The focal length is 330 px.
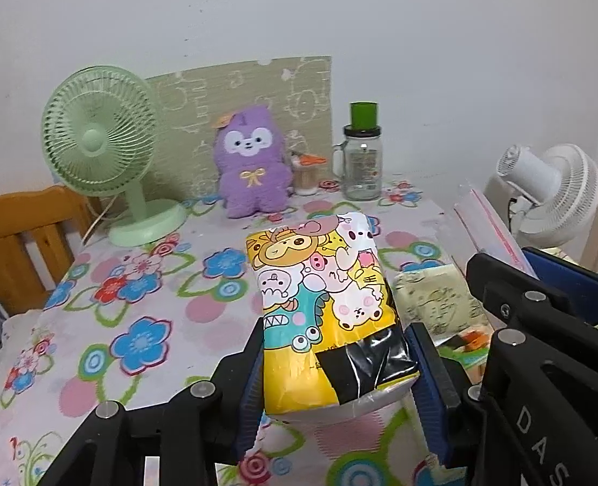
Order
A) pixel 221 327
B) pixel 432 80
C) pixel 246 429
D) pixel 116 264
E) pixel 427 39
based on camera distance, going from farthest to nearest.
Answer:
1. pixel 432 80
2. pixel 427 39
3. pixel 116 264
4. pixel 221 327
5. pixel 246 429

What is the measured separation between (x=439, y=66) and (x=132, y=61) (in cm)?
69.4

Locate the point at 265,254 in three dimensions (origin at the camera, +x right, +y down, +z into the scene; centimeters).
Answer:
(-1.2, 0.4, 12.3)

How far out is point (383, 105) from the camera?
0.694 metres

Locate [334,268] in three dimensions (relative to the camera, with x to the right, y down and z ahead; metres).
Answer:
(0.012, 0.009, 0.117)

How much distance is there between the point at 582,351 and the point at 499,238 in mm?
79

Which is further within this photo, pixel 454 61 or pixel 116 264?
pixel 454 61

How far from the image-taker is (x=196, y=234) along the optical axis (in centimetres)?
57.8

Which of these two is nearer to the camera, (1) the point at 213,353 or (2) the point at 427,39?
(1) the point at 213,353

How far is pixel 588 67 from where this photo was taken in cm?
65.1

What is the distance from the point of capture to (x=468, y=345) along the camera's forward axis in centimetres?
24.5

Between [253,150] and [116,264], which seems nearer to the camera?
[116,264]

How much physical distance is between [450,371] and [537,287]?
41mm

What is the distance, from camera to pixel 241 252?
0.512 m

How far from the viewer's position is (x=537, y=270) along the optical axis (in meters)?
0.117

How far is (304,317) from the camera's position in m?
0.105

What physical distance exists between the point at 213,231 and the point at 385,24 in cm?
56.8

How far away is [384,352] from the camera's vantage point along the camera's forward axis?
0.326ft

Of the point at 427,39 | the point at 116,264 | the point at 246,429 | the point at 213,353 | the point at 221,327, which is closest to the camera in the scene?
the point at 246,429

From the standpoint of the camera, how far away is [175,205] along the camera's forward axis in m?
0.652

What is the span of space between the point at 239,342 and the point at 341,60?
0.594 metres

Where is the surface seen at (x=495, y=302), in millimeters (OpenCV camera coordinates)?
(66, 21, 98)

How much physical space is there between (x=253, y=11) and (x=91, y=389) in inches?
27.41
